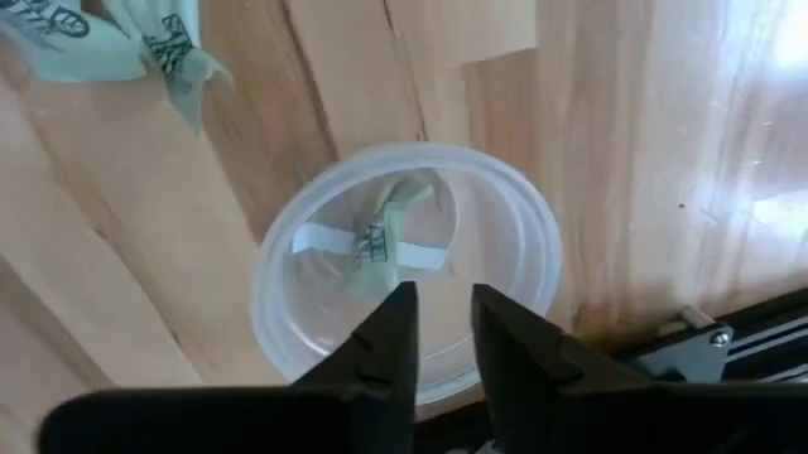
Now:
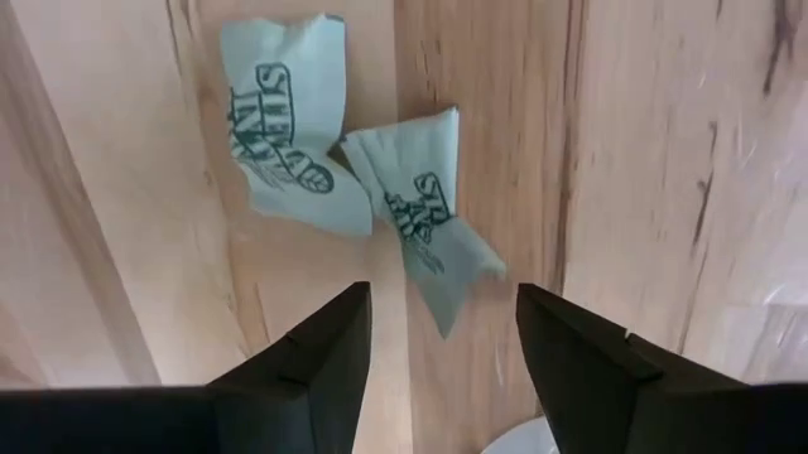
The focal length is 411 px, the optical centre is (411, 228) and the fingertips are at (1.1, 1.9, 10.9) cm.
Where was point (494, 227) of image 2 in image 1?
[233, 51]
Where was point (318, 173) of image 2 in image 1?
[70, 16]
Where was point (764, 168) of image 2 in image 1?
out of view
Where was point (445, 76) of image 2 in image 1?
out of view
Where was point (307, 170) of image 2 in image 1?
[58, 14]
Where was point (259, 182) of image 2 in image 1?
[25, 44]
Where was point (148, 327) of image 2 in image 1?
out of view
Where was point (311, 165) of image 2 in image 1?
[60, 10]
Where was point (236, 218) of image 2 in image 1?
[29, 96]
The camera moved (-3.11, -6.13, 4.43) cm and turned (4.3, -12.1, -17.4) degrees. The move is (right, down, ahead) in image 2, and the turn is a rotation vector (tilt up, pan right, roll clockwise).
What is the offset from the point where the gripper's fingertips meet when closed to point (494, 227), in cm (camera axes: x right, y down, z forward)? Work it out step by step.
In image 1: (233, 51)
Lens distortion: small
Without the rotation = (233, 51) rotated by (-4.3, 12.1, 17.4) degrees = (382, 65)
Disparity in y = 65 - 227 = -162 px
Pixels from centre = 65 - 228 = -163 px
Depth = (focal length × move down - pixels from centre × move ahead) / disparity = (411 × (-6.13) - (-163) × 4.43) / (-162) = (-2519.43 - (-722.09)) / (-162) = -1797.34 / (-162) = 11.1 cm
Right of the camera = (x - centre x) × depth / focal length = (494 - 411) × 11.1 / 411 = 2.2 cm
Down from the camera = (y - centre y) × depth / focal length = (227 - 228) × 11.1 / 411 = 0.0 cm
From the fingertips = (right, down, depth) - fingertips = (2.2, 0.0, 11.1) - (1.1, 1.9, 10.9) = (1.1, -1.9, 0.2) cm
Is that point where the fingertips would close? maybe
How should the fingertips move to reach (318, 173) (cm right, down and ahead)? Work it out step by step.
In image 1: (70, 16)
Lens distortion: small
Without the rotation = (70, 16) rotated by (-4.3, 12.1, 17.4) degrees = (264, 10)
Disparity in y = 10 - 173 = -163 px
Pixels from centre = 10 - 228 = -218 px
Depth = (focal length × move down - pixels from centre × move ahead) / disparity = (411 × (-6.13) - (-218) × 4.43) / (-163) = (-2519.43 - (-965.74)) / (-163) = -1553.69 / (-163) = 9.5 cm
Right of the camera = (x - centre x) × depth / focal length = (318 - 411) × 9.5 / 411 = -2.1 cm
Down from the camera = (y - centre y) × depth / focal length = (173 - 228) × 9.5 / 411 = -1.3 cm
From the fingertips = (right, down, depth) - fingertips = (-2.1, -1.3, 9.5) - (1.1, 1.9, 10.9) = (-3.2, -3.2, -1.4) cm
Is that point where the fingertips would close? no
